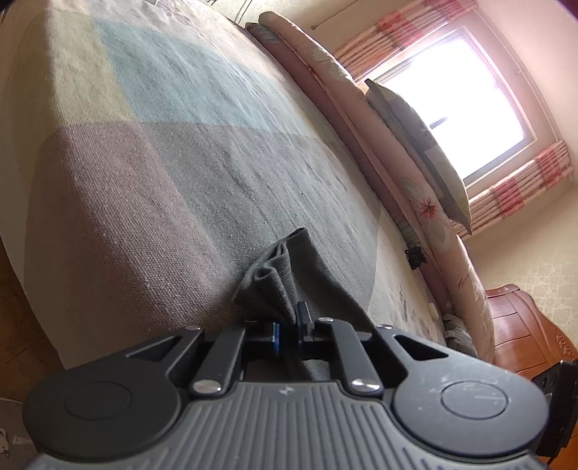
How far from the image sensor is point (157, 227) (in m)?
0.123

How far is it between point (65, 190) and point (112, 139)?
4.6cm

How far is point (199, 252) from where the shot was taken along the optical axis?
0.140m

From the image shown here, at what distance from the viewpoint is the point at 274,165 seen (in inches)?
10.92

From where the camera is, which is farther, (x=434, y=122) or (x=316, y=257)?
(x=434, y=122)

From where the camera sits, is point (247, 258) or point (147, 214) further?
point (247, 258)

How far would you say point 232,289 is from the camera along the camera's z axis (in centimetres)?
14.7

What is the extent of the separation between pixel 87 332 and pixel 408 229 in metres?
0.986

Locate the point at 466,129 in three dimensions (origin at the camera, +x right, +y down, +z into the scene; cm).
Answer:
(183.8, -116.8, 211.2)

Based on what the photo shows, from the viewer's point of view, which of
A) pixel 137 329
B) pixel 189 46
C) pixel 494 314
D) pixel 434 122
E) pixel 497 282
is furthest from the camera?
pixel 434 122

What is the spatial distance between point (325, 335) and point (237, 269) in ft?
0.253

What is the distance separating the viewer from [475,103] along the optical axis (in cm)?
196.7

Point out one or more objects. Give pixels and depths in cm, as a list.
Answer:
- bed (180, 152): 16.6 cm

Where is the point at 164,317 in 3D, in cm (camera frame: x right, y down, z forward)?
(-5.2, 3.1, 10.5)

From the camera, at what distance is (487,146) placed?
6.795 feet

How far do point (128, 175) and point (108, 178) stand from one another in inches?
0.47

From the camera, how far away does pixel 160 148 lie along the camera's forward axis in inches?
5.94

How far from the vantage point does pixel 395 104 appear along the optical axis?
839 millimetres
